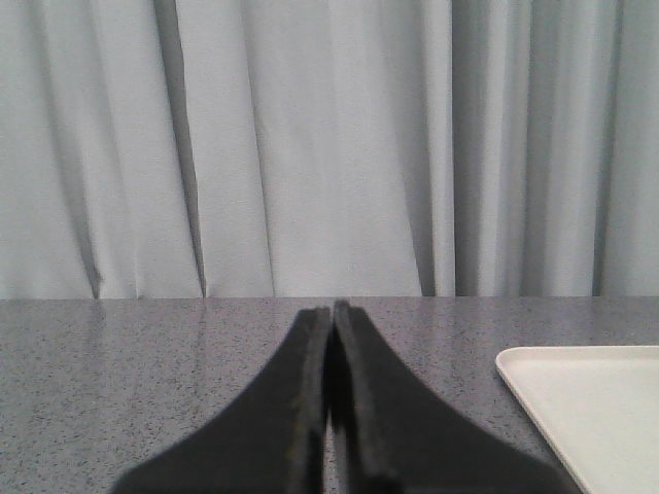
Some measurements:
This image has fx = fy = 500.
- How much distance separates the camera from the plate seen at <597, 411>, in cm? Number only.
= 35.9
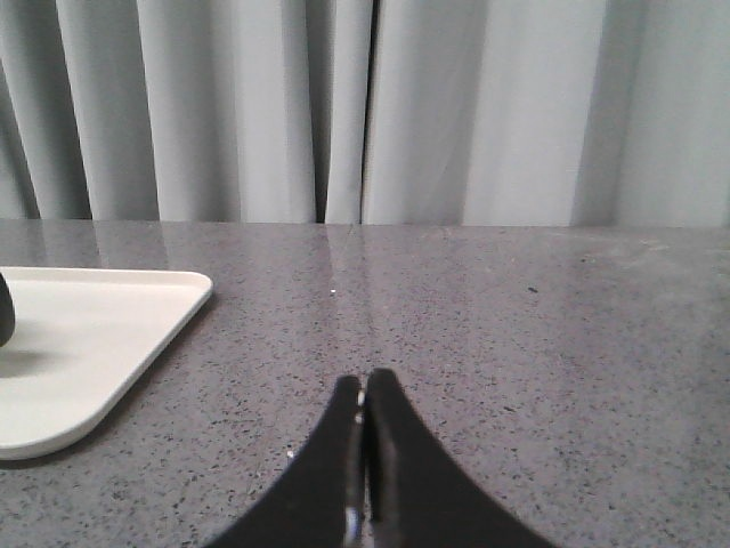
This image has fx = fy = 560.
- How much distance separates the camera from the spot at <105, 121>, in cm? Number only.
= 65.4
